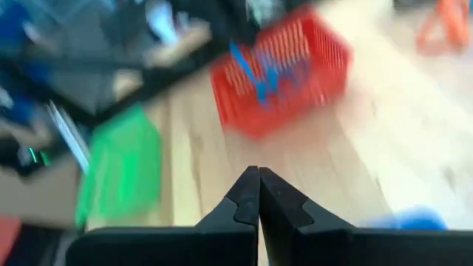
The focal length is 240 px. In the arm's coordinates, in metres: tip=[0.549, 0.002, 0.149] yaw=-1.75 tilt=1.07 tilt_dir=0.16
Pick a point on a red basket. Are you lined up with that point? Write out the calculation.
Red basket: pixel (299, 39)
Going straight down, the gripper lands at: (334, 237)
Error right in the image ≈ 0.017 m (measured in the arm's xy plane; from this camera angle, the point appears left of the landing spot)
Error up in the image ≈ 0.241 m
Image right, in the arm's axes = (cos(yaw), sin(yaw)) = (cos(-1.75), sin(-1.75)) = (-0.178, -0.984)
Image up, in the arm's axes = (-sin(yaw), cos(yaw)) = (0.984, -0.178)
Move = error right · image right + error up · image up = 0.017 · (-0.178, -0.984) + 0.241 · (0.984, -0.178) = (0.234, -0.060) m
Goal = tip + move = (0.549, 0.002) + (0.234, -0.060) = (0.783, -0.058) m
Length of the move = √(0.234² + (-0.060)²) = 0.242 m
Lined up (within 0.02 m)? 0.242 ≥ 0.02, so no
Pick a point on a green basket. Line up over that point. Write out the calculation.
Green basket: pixel (107, 191)
Going straight down, the gripper lands at: (334, 237)
Error right in the image ≈ -0.318 m
Error up in the image ≈ 0.096 m
Image right, in the arm's axes = (cos(yaw), sin(yaw)) = (cos(-1.75), sin(-1.75)) = (-0.178, -0.984)
Image up, in the arm's axes = (-sin(yaw), cos(yaw)) = (0.984, -0.178)
Move = error right · image right + error up · image up = -0.318 · (-0.178, -0.984) + 0.096 · (0.984, -0.178) = (0.151, 0.296) m
Goal = tip + move = (0.549, 0.002) + (0.151, 0.296) = (0.700, 0.298) m
Length of the move = √(0.151² + 0.296²) = 0.332 m
Lined up to begin with (within 0.02 m)? 0.332 ≥ 0.02, so no
